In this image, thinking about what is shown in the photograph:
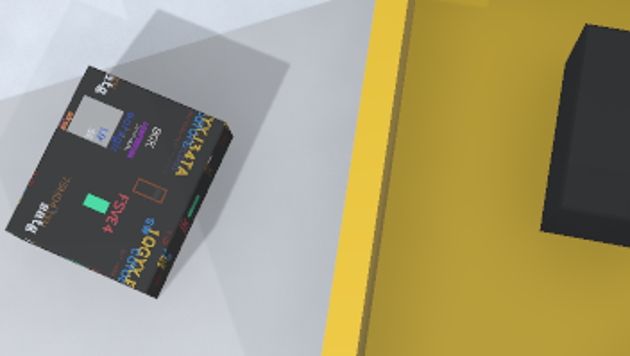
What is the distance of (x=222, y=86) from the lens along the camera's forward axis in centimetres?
56.3

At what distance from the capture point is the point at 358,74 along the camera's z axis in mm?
561

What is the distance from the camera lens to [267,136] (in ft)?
1.825

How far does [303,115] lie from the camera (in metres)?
0.558
